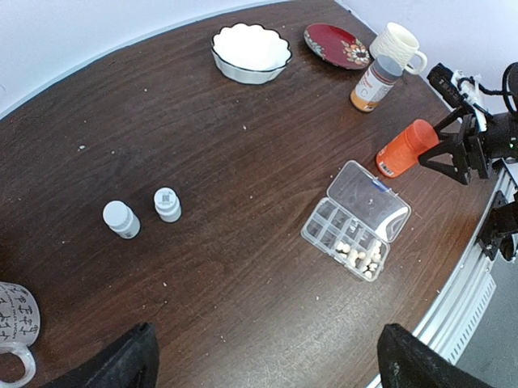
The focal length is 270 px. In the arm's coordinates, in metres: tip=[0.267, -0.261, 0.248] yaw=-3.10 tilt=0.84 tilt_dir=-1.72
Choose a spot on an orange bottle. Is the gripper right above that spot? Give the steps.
Orange bottle: at (398, 155)
Going straight down, the gripper lands at: (228, 318)
Offset right in the image ~ 0.242 m
Offset up in the image ~ 0.229 m
Image right, in the arm's axes = (cos(yaw), sin(yaw)) = (cos(-3.10), sin(-3.10)) = (-0.999, -0.042)
Image up, in the arm's axes = (-sin(yaw), cos(yaw)) = (0.042, -0.999)
Move = offset right * image right + offset up * image up = 0.242 * (-0.999, -0.042) + 0.229 * (0.042, -0.999) = (-0.232, -0.239) m
New position = tip + move = (0.267, -0.261) + (-0.232, -0.239) = (0.035, -0.500) m
Length of the move = sqrt((-0.232)**2 + (-0.239)**2) = 0.333 m
Lined up (within 0.02 m)? 0.333 >= 0.02, so no
